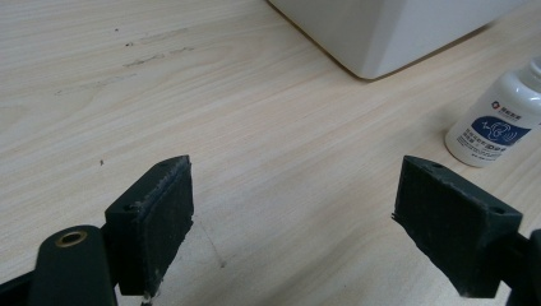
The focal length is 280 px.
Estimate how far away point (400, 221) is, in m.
0.096
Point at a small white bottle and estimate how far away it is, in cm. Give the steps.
Position in the image: (502, 117)
Edges: (485, 94), (524, 134)
Size in pixels = √((524 − 485)² + (134 − 94)²) = 56 px
Physical size ≈ 2.8 cm
Depth = focal length × physical size ÷ size in pixels = 280 × 2.8 ÷ 56 = 14.0 cm
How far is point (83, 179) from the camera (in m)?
0.141
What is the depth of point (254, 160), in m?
0.159
